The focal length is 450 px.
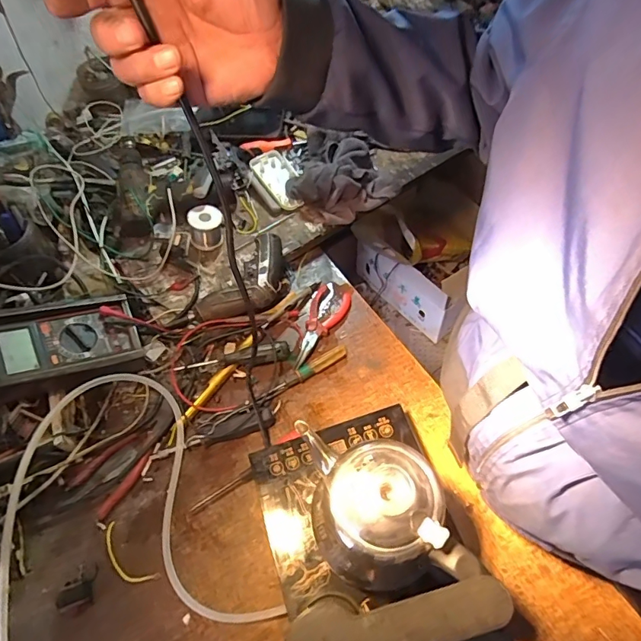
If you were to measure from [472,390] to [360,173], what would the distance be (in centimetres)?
46.4

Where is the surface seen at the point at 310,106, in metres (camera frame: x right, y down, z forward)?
(-0.008, -0.172, 0.366)

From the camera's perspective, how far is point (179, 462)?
1.948 feet

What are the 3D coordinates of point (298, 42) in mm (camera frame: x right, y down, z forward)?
(-16, -203, 332)

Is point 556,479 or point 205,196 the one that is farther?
point 205,196

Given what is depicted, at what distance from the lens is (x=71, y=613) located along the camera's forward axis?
1.694 feet

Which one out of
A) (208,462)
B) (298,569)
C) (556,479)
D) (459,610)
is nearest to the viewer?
(459,610)

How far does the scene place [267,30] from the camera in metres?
0.315

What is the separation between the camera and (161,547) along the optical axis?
0.547m

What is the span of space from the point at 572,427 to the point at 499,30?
1.013ft

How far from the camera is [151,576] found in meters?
0.532

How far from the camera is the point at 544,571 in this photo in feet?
1.704

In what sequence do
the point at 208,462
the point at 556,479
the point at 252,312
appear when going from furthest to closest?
the point at 252,312, the point at 208,462, the point at 556,479

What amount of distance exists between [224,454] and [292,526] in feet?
1.692

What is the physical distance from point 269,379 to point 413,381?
20.8 centimetres

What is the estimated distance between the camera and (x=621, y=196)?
232mm

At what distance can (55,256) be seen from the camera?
0.740 m

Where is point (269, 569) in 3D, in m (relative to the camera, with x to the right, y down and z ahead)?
(-0.060, 0.293, 0.535)

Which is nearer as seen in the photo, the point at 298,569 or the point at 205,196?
the point at 298,569

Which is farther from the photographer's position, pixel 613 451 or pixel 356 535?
pixel 356 535

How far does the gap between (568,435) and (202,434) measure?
449mm

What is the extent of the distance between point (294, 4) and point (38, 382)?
1.656 feet

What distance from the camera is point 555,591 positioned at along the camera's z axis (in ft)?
1.670
